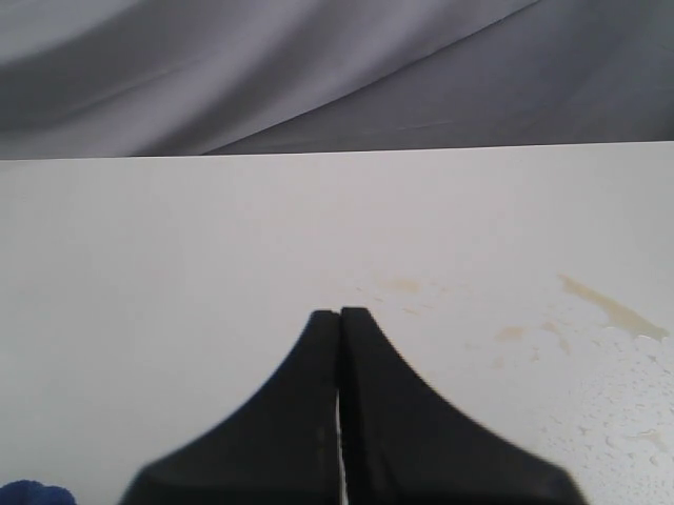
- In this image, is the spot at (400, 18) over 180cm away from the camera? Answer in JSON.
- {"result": false}
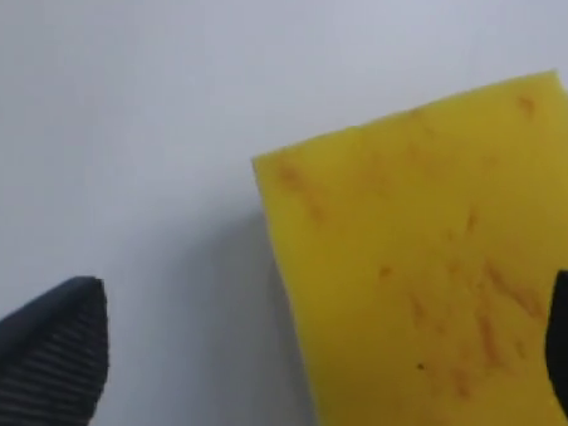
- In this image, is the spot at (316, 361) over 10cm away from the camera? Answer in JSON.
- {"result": true}
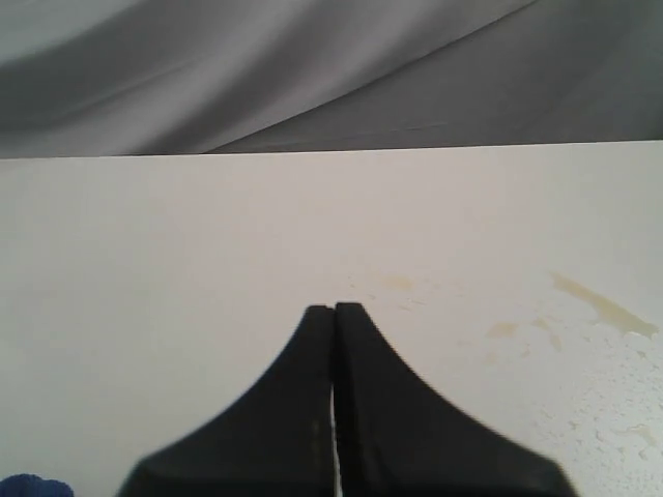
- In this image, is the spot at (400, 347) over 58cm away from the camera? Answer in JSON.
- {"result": false}
